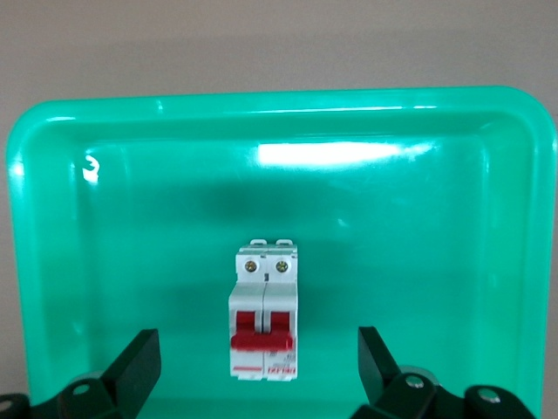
### How far should the fingers shift up or down, in the wrist frame, to be in line with the green tray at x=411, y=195?
6.2 centimetres up

### Should you shift left or right to be lined up with the green tray?
right

